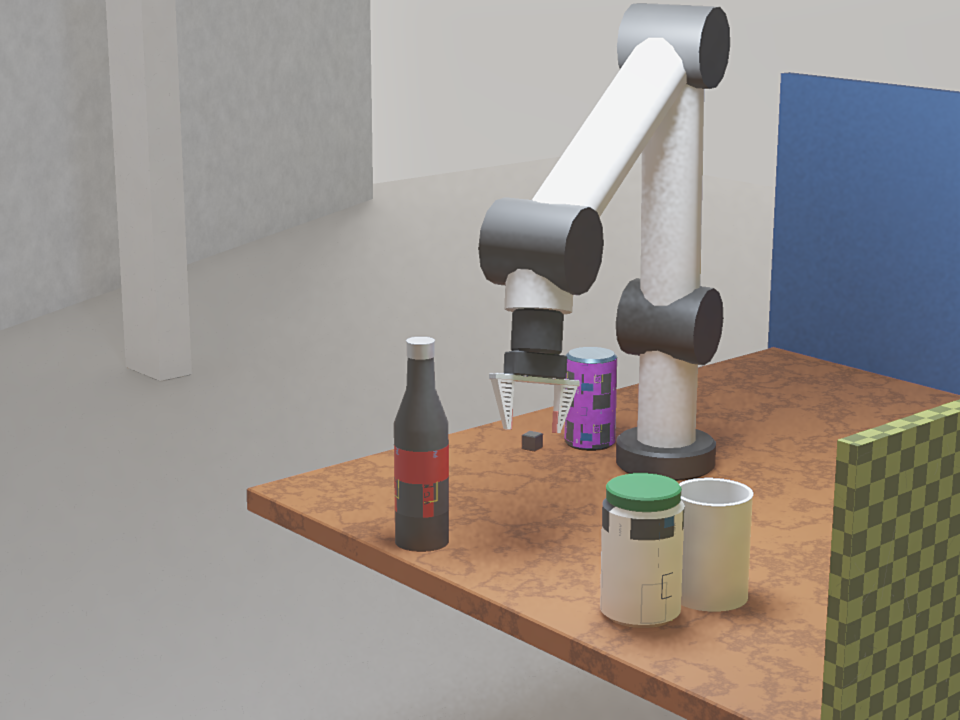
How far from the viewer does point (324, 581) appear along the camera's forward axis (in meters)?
3.381

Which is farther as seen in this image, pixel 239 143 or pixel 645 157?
pixel 239 143

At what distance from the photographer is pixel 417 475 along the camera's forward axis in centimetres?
190.1

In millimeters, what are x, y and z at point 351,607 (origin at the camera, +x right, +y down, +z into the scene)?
(-238, 458, 3264)

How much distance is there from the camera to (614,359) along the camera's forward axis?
2.235m

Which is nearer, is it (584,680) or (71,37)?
(584,680)

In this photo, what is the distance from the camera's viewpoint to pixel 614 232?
21.519ft

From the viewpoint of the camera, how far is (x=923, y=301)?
251.2cm

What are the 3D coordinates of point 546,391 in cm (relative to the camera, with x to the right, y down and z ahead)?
(17.3, 8.2, 459.4)

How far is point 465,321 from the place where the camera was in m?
5.289

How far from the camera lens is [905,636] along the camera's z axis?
1.498 meters

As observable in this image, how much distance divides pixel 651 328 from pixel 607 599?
0.469 m

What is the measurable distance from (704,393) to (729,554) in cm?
75.8

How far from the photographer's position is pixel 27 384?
4645mm

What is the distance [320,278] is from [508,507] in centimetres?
383.8

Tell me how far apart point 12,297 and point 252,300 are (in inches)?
29.22

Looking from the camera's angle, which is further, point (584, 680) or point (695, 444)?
point (584, 680)
